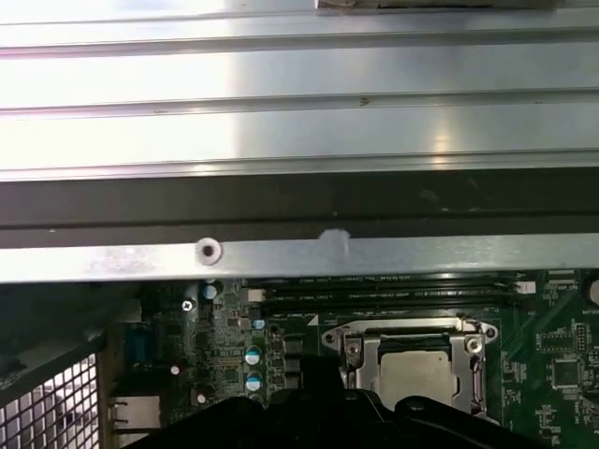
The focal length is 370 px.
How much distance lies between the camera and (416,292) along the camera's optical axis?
8.44 inches

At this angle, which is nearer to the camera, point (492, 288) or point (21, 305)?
point (21, 305)

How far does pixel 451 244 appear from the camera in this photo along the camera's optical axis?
67mm

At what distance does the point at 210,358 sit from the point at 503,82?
25.7 centimetres

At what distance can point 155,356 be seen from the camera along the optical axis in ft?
0.703

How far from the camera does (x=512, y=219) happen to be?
0.067m

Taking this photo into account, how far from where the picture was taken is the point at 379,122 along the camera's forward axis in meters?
0.245

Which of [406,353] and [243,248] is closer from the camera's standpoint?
[243,248]

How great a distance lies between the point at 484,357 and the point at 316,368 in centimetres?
12.2

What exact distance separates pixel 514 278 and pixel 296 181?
0.185 metres

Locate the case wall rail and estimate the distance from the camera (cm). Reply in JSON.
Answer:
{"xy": [300, 256], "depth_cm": 6.7}

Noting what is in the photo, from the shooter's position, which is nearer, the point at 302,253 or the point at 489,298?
the point at 302,253

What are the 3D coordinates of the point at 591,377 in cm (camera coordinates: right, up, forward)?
(17.3, -8.8, 21.6)

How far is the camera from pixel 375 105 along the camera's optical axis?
24.6 centimetres

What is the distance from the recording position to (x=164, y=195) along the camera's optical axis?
0.067 metres

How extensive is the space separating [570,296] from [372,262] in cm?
21.2

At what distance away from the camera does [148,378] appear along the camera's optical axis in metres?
0.204

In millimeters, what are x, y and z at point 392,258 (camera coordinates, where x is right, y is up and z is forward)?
(17, -5, 67)
